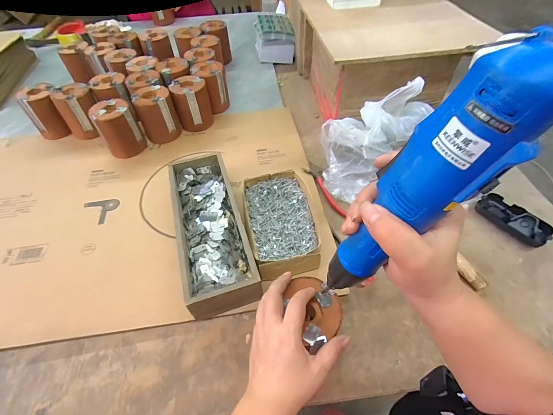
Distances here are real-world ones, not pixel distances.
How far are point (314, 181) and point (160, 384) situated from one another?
41.1cm

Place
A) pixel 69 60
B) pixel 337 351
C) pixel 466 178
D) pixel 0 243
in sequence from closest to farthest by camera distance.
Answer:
pixel 466 178
pixel 337 351
pixel 0 243
pixel 69 60

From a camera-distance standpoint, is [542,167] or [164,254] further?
[542,167]

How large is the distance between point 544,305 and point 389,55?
445 millimetres

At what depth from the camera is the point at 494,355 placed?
0.657ft

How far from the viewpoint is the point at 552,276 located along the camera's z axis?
17.33 inches

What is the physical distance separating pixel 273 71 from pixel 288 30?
0.114 metres

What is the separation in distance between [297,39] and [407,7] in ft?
1.025

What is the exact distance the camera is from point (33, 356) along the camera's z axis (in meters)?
0.394

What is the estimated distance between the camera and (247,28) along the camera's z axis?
3.459 feet

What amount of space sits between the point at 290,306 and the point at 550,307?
399 mm

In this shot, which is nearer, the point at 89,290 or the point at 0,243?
the point at 89,290

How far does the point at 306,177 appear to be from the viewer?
1.881ft

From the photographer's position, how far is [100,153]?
25.41 inches

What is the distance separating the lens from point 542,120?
0.404 feet

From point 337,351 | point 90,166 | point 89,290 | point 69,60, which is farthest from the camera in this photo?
point 69,60

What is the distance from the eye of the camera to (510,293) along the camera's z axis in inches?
17.07

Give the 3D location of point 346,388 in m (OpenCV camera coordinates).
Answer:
(0.089, 0.230, 0.363)

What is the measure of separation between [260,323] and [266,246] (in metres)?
0.152

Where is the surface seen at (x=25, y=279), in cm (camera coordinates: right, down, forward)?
(-39.6, 11.4, 45.0)

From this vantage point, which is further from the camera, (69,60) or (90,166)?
(69,60)

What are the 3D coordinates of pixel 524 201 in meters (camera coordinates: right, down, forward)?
(0.472, -0.010, 0.552)

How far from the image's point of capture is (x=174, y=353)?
395 millimetres
